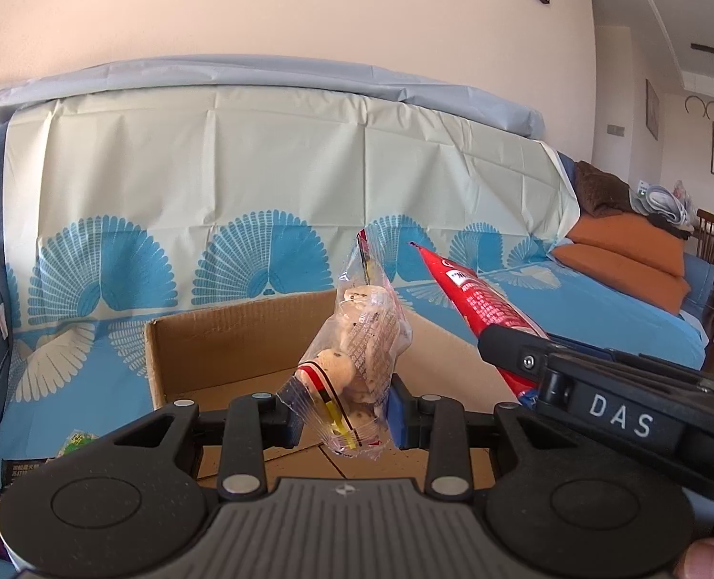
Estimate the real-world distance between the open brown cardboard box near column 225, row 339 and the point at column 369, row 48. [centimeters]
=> I'd say 83.5 cm.
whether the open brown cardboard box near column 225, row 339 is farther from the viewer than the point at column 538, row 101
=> No.
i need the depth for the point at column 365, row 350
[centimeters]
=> The depth is 12.5 cm.
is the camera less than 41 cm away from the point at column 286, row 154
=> No.
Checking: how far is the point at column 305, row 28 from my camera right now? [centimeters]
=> Roughly 69.0 cm.
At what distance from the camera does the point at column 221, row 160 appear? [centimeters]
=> It's about 55.5 cm away.
